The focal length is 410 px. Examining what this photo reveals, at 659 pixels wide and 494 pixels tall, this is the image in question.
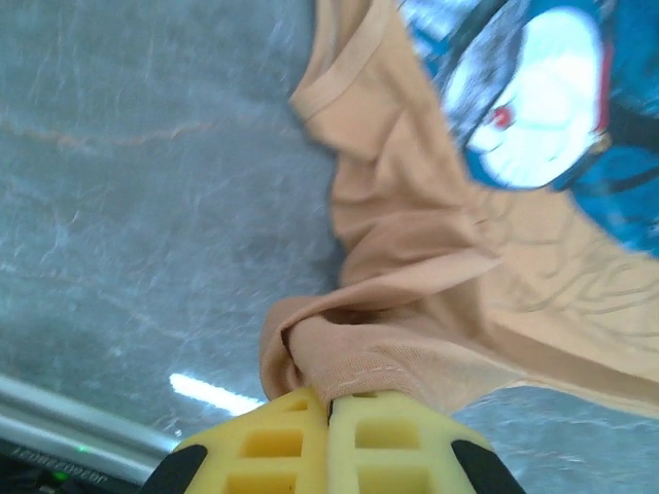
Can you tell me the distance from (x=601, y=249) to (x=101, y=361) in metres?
0.30

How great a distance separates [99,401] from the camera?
212 mm

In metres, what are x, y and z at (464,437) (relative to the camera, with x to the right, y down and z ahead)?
(0.023, 0.031, 0.066)

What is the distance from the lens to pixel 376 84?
0.23 metres

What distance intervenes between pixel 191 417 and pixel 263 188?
131 millimetres

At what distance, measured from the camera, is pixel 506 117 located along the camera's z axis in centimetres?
24.9

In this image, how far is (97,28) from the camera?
215 millimetres

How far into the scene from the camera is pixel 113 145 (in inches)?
8.48

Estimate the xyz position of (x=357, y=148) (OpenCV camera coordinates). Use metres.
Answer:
(0.019, -0.057, 0.232)

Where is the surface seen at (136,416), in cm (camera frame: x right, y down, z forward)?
(-10.1, 9.0, 21.5)

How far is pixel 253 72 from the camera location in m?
0.23

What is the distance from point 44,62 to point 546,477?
0.38m

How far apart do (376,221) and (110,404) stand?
174 millimetres

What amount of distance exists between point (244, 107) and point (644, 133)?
10.01 inches

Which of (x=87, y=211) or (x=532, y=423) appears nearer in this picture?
(x=87, y=211)

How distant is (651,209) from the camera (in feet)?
0.85

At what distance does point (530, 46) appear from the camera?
25.1 cm

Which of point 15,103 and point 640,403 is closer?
point 15,103

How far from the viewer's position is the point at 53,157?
211mm

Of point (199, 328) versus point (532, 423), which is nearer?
point (199, 328)

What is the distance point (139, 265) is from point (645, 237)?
0.31 m
